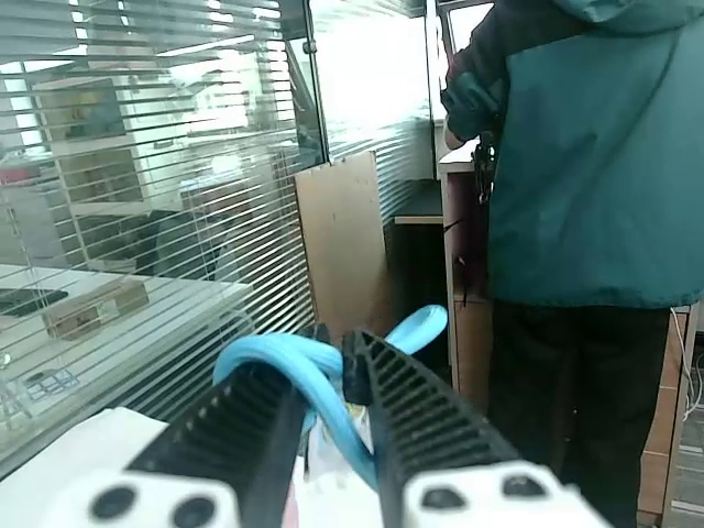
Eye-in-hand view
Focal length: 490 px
lens-to-point (x=14, y=110) distance (cm) ... 67.0
farther from lens, point (x=285, y=187) or point (x=76, y=437) ... point (x=285, y=187)
distance between point (x=287, y=171) and point (x=120, y=52) (cm) ... 45.0
point (x=384, y=209) z distance from camera (cm) ... 158.3
